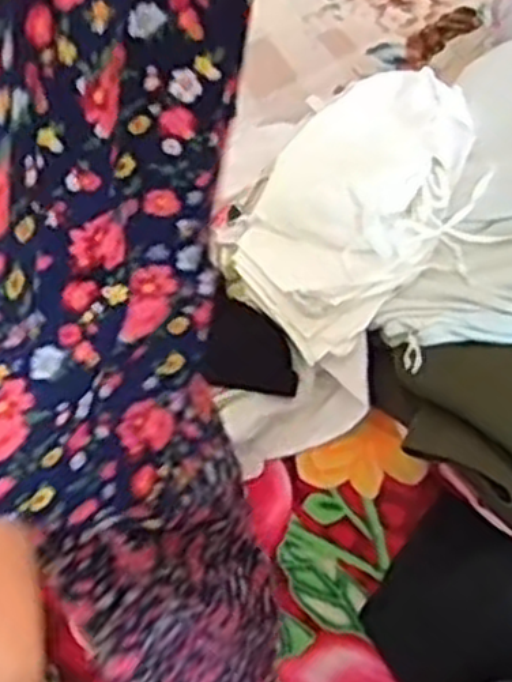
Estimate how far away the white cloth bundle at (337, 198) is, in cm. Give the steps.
Edge pixels: (458, 88), (265, 314)
Physical size ≈ 34.3 cm
Size in the image = √((458 − 265)² + (314 − 88)²) = 297 px
Focal length ≈ 970 px
Depth = focal length × physical size / size in the image = 970 × 34.3 / 297 = 112.0 cm
